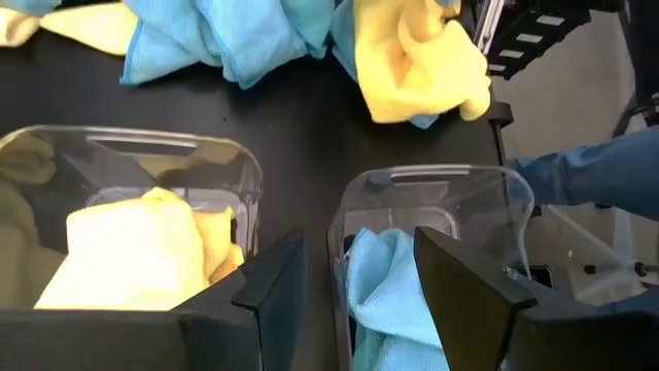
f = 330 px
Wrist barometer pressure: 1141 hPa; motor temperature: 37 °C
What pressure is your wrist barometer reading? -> 1141 hPa
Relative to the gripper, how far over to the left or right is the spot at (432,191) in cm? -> 8.6 cm to the right
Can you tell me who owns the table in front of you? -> No, I can't tell.
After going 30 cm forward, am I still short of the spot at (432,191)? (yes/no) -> No
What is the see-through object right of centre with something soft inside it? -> It is a clear plastic bin holding a cloth.
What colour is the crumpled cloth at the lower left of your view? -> Yellow
